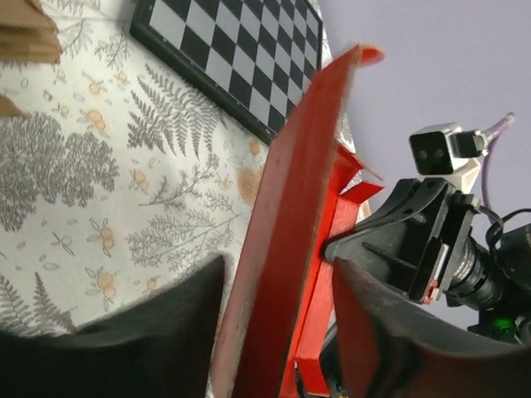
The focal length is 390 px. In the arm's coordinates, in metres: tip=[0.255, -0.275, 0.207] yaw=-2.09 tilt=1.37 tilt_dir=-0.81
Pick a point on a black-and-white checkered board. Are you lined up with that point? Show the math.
Black-and-white checkered board: pixel (239, 45)
Where the gripper would land, going straight down: (42, 301)
Offset right in the picture ≈ 0.145 m
Offset up in the picture ≈ 0.314 m
Picture right, in the arm's axes = (cos(yaw), sin(yaw)) = (cos(-2.09), sin(-2.09)) = (-0.496, -0.868)
Picture up, in the arm's axes = (-sin(yaw), cos(yaw)) = (0.868, -0.496)
Move = offset right × picture right + offset up × picture up = 0.145 × (-0.496, -0.868) + 0.314 × (0.868, -0.496) = (0.201, -0.282) m
Target = tip + move = (0.255, -0.275) + (0.201, -0.282) = (0.456, -0.557) m
Distance to move = √(0.201² + (-0.282)²) = 0.346 m
Lined up (within 0.02 m)? 0.346 ≥ 0.02, so no
